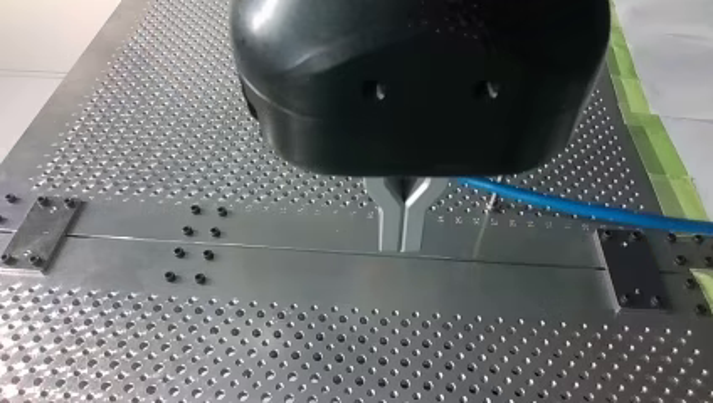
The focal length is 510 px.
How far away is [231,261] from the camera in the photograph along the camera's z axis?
53.4cm

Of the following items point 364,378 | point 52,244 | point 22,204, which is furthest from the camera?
point 22,204

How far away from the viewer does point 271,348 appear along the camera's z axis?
471 mm

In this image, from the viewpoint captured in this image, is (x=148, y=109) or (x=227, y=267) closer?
(x=227, y=267)

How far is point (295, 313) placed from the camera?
0.495 metres

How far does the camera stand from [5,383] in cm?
44.5

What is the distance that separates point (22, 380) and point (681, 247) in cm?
66.1

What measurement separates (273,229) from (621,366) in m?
0.368

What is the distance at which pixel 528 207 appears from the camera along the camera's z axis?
1.933ft

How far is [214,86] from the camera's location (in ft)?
2.387

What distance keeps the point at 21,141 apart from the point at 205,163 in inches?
9.48

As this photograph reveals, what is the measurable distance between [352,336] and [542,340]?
7.04 inches

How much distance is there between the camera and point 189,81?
73.4 centimetres

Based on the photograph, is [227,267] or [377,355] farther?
[227,267]

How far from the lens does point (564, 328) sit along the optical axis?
19.30 inches

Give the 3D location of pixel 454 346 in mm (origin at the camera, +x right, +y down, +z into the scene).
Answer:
(86, 120, 475)

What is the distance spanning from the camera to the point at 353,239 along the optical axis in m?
0.554

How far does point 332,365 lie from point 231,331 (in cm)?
10.1

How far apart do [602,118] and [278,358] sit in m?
0.532

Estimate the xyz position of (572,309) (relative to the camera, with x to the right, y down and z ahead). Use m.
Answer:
(0.206, 0.091, 0.503)

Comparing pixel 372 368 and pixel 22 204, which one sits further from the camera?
pixel 22 204

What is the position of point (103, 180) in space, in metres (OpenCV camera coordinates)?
(-0.305, -0.044, 0.605)

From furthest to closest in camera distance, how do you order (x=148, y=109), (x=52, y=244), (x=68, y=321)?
(x=148, y=109)
(x=52, y=244)
(x=68, y=321)
